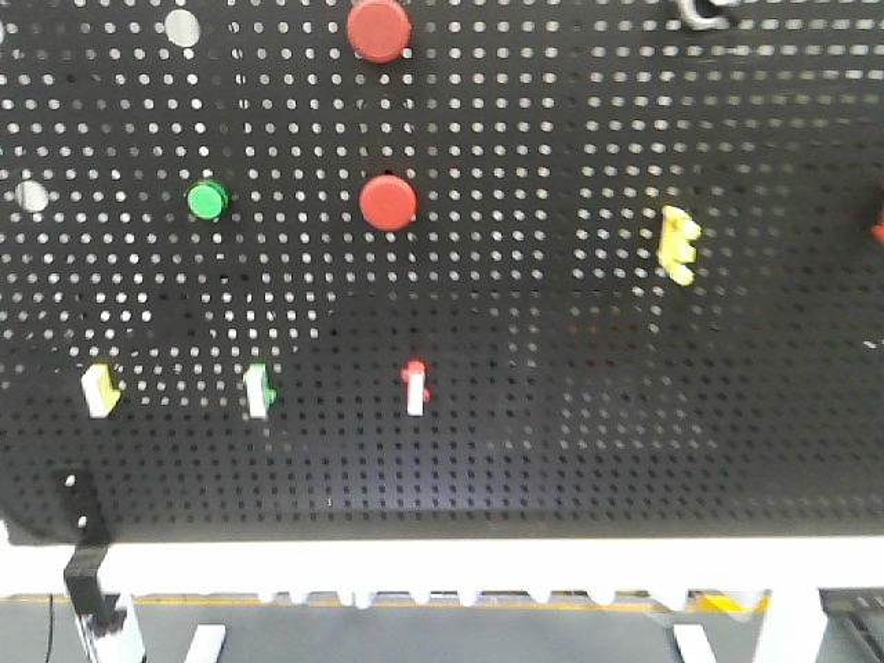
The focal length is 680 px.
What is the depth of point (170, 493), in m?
0.618
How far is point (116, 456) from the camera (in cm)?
59.4
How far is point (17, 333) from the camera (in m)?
0.541
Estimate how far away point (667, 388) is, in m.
0.572
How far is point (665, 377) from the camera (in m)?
0.565
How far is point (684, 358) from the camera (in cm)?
55.9
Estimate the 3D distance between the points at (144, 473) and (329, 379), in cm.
20.1
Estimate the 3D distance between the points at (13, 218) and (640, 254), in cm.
46.7
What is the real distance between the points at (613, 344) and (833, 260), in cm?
17.7
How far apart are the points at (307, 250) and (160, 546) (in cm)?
33.5
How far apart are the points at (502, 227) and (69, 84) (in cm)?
31.1
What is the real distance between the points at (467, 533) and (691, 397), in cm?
24.1
